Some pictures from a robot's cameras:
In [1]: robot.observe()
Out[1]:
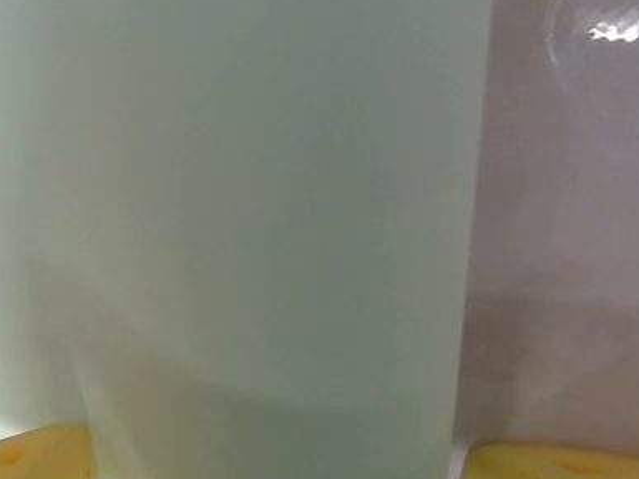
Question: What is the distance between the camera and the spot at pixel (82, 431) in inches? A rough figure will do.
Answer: 4

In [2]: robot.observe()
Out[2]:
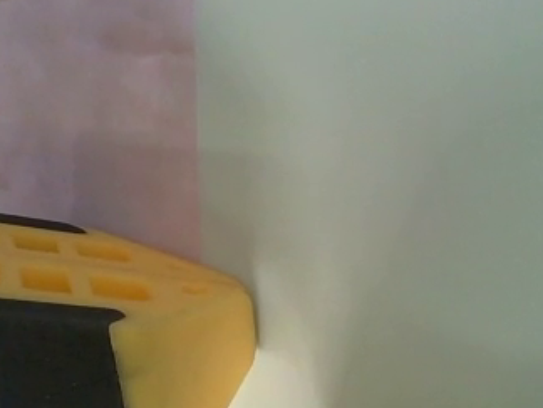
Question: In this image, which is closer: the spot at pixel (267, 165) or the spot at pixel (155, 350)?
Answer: spot at pixel (155, 350)

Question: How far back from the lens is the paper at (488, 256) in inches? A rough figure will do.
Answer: 4

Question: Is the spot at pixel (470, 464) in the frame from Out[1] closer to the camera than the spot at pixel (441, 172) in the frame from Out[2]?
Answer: Yes.

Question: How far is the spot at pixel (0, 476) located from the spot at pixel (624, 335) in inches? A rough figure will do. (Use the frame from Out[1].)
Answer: 3

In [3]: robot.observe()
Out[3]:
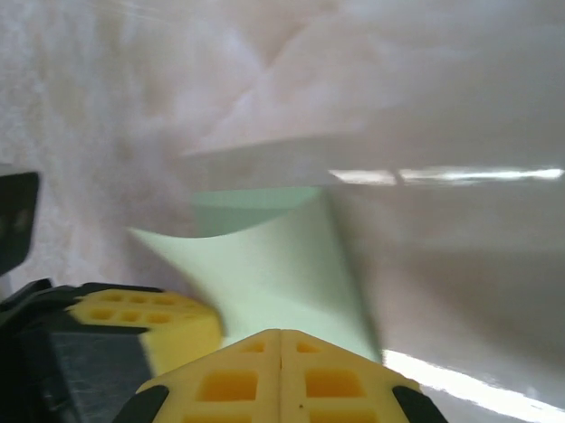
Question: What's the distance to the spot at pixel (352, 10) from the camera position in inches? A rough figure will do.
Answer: 4

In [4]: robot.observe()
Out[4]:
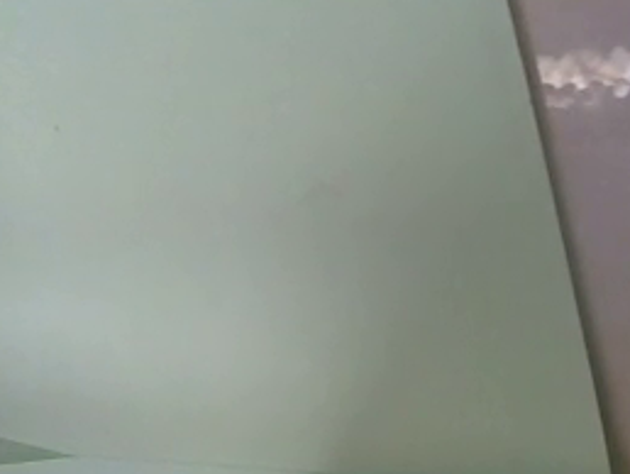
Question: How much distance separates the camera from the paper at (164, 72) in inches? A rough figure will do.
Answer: 4

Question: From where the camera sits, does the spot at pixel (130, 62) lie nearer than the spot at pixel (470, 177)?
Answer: No.

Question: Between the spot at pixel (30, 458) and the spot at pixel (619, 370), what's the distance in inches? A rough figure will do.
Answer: 3

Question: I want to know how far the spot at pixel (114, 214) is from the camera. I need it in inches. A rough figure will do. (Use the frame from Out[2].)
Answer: 6

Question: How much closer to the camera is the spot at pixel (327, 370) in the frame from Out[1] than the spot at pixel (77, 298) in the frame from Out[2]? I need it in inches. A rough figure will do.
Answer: 1

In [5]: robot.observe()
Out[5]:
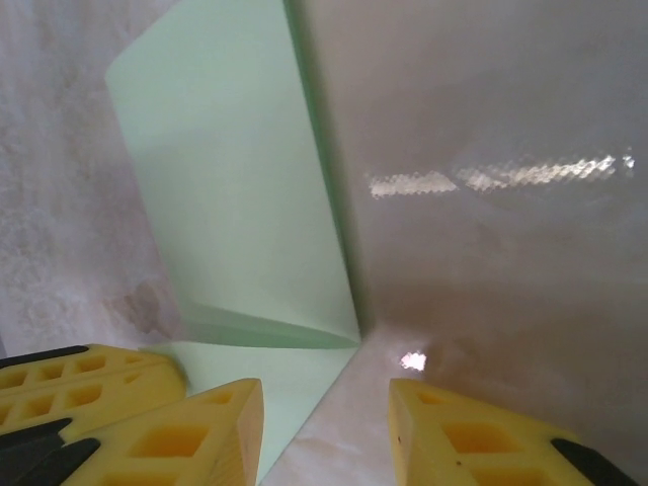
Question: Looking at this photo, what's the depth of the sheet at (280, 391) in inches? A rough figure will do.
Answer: 5

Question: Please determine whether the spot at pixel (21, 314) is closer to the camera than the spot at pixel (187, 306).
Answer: No.

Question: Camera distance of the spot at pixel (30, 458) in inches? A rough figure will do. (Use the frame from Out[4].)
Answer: 5

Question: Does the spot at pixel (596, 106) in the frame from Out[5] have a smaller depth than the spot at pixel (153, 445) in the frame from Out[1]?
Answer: Yes.

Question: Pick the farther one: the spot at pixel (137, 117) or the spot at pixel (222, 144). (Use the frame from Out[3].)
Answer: spot at pixel (137, 117)

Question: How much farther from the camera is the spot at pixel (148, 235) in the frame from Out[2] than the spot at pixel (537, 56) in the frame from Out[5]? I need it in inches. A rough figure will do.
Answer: 3

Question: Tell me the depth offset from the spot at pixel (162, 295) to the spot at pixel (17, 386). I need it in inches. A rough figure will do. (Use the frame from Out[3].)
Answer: -2

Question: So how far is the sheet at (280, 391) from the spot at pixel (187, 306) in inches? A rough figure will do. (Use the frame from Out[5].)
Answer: 2

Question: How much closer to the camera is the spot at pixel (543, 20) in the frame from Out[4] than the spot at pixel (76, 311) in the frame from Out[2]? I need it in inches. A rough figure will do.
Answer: 1

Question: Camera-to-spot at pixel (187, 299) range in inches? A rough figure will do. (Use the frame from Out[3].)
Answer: 7

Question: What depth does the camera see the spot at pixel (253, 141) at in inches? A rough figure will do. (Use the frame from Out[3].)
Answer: 5

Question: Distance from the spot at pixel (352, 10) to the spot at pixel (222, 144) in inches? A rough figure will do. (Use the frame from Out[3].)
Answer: 3

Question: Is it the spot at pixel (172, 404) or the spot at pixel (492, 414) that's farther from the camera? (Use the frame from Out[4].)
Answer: spot at pixel (172, 404)

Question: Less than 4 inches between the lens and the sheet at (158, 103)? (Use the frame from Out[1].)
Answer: Yes.

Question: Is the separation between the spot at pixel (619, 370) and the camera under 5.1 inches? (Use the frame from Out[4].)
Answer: Yes.

